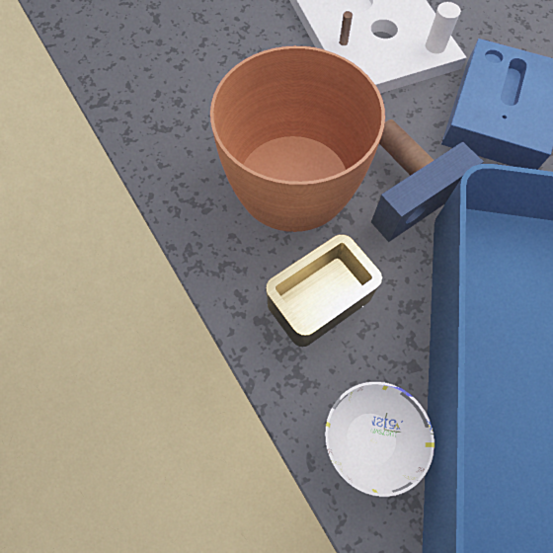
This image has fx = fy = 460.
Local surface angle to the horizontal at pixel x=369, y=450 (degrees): 0°
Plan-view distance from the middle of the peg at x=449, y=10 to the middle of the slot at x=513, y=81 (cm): 9.9 cm
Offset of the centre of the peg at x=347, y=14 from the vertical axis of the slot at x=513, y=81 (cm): 19.3 cm
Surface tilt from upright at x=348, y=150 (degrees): 13°
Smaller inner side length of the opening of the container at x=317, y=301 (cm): 4.4 cm
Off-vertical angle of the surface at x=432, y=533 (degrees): 0°
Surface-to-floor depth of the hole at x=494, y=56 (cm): 0.6 cm
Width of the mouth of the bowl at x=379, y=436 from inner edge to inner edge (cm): 7.9 cm
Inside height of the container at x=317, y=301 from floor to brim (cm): 3.5 cm
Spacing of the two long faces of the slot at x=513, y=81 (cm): 1.9 cm
